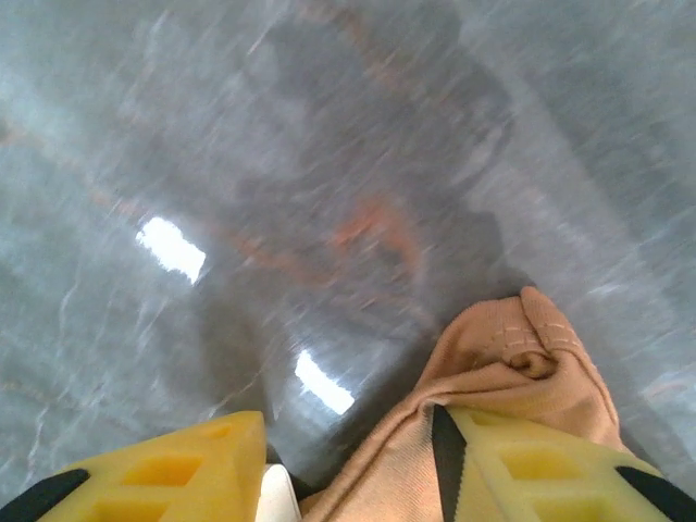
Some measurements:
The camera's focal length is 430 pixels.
pointing at the orange cloth seen at (500, 360): required horizontal and vertical move
Report lengths in mm. Aligning the claw with the orange cloth seen at (500, 360) in the tool frame takes 29 mm to the right and 19 mm up.
